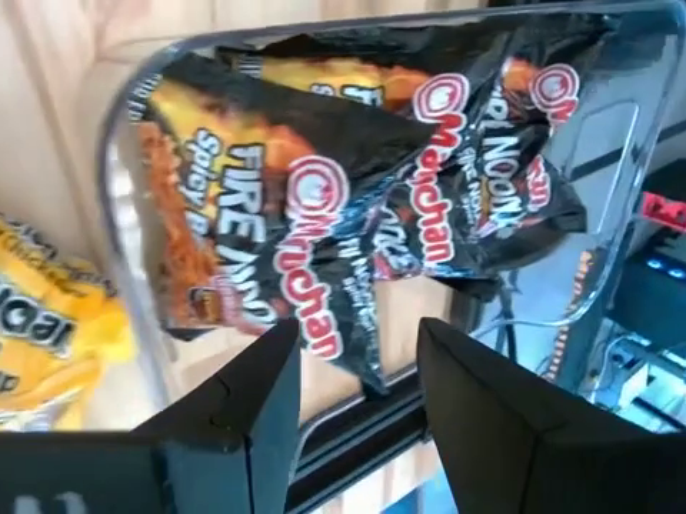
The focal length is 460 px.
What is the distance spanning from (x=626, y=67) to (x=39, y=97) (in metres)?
0.264

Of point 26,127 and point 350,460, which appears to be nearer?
point 26,127

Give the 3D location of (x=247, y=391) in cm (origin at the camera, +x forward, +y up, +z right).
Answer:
(6.7, -2.0, -1.4)

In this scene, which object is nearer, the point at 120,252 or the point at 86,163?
the point at 86,163

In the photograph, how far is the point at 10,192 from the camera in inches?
6.80

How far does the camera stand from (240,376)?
0.236ft

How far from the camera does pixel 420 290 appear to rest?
363mm

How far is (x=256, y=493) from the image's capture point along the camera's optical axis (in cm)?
6.3

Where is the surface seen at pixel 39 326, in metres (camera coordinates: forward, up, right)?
(0.169, -0.026, -0.115)

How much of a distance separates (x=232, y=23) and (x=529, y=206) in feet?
0.583

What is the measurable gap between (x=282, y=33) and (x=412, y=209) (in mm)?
93

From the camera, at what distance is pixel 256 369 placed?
75 millimetres

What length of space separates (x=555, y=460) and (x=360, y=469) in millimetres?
388

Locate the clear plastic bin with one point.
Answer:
(119, 170)

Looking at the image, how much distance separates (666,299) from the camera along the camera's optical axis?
2.747 m

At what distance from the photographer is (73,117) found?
175 mm

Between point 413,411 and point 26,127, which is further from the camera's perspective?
point 413,411

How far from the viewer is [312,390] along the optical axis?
0.339m
